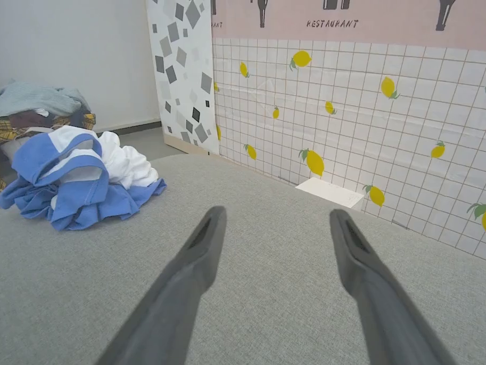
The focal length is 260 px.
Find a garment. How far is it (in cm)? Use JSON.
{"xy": [61, 191], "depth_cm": 34.3}
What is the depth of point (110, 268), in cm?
29.3
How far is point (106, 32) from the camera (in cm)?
151.6
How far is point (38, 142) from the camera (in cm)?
36.5
